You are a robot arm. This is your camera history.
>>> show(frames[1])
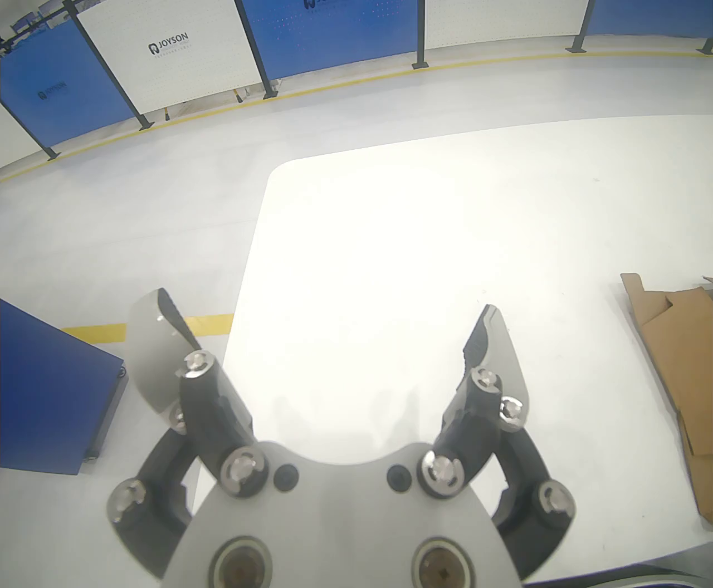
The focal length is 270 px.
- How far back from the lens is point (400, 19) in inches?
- The depth of point (400, 19) is 87.6 in.
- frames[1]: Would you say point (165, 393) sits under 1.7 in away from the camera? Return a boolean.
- False
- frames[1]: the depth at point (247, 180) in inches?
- The distance between the lens and point (247, 180) is 73.7 in.
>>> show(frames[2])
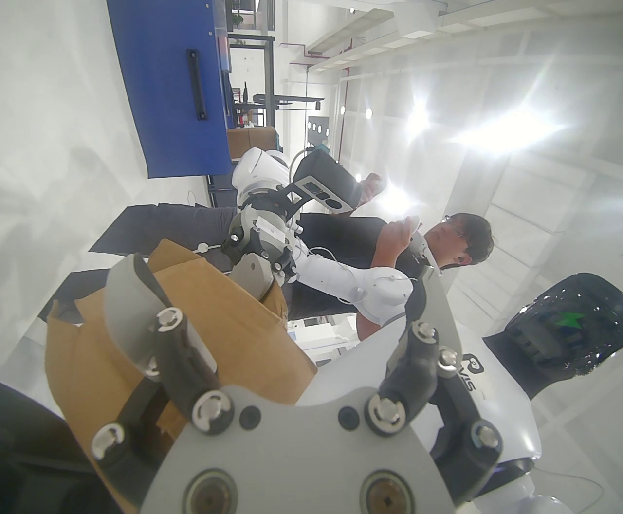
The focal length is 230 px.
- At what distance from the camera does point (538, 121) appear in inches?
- From where the picture was taken, point (538, 121) is about 138.2 in away.
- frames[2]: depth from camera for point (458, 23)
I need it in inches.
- From the lens, point (458, 23) is about 155.1 in away.
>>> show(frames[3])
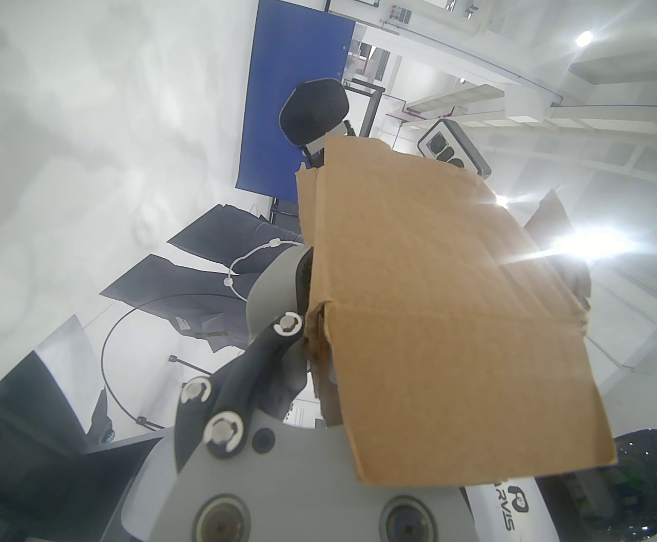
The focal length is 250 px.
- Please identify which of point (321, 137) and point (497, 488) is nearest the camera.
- Weighing point (321, 137) against point (497, 488) for camera distance, the nearer is point (321, 137).
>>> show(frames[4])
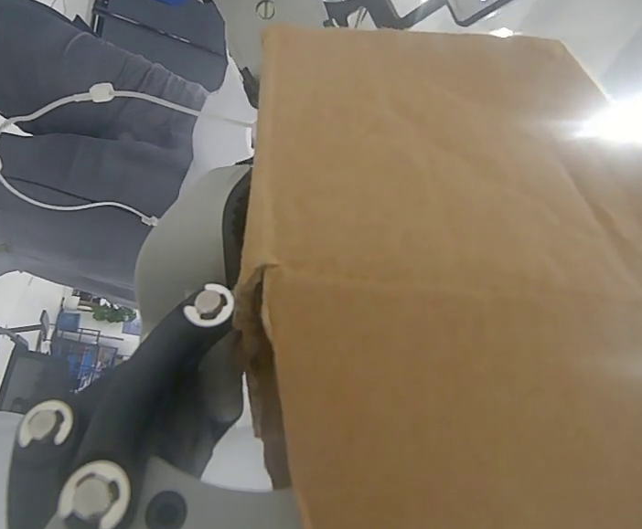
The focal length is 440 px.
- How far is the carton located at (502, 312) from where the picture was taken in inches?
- The carton located at (502, 312) sits 3.0 in from the camera.
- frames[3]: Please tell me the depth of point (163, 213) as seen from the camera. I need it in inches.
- Point (163, 213) has a depth from the camera of 11.9 in.
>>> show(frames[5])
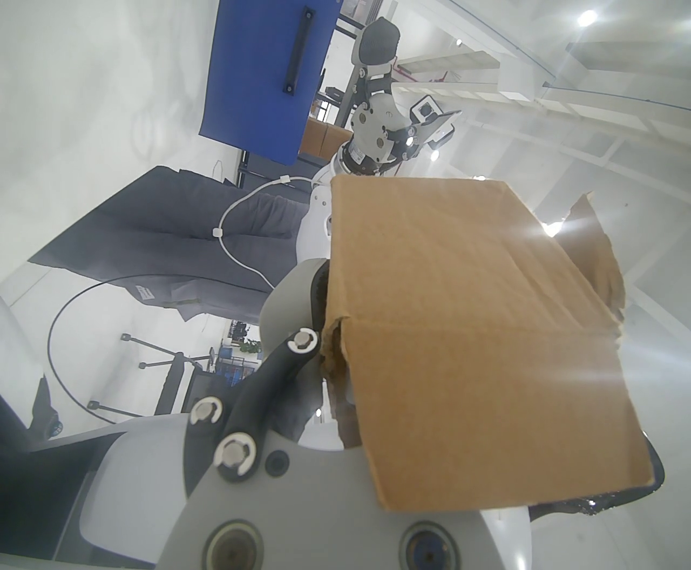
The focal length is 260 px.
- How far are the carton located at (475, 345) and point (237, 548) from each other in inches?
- The actual distance between the carton located at (475, 345) and point (237, 548) is close to 2.8 in.
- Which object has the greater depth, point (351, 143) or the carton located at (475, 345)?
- Measured from the camera, the farther of point (351, 143) and the carton located at (475, 345) is point (351, 143).
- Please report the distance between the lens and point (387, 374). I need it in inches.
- The distance from the camera to point (387, 374) comes out to 2.5 in.
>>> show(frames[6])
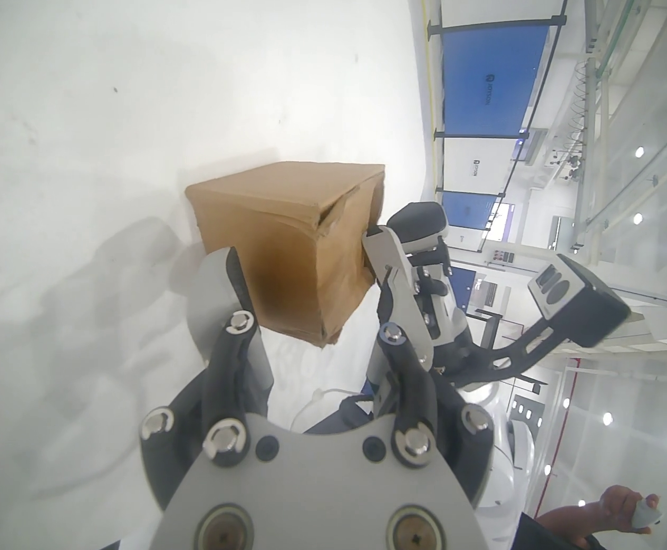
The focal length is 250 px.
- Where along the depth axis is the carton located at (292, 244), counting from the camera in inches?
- The z-distance from the camera to the carton located at (292, 244) is 4.4 in.
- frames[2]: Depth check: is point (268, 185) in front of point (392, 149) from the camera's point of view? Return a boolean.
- True
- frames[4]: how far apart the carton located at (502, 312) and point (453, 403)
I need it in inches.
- Taking depth into account, the carton located at (502, 312) and point (453, 403) are 0.7 in apart.
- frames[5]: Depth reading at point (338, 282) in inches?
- In camera coordinates, point (338, 282) has a depth of 3.2 in.
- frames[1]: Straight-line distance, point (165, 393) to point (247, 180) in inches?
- The Euclidean distance from point (165, 393) to point (247, 180) measures 81.9 in.
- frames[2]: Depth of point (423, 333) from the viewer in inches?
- Point (423, 333) lies at roughly 3.1 in from the camera.
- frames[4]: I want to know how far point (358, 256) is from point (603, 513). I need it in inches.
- The distance from point (358, 256) to point (603, 513) is 1.9 in.
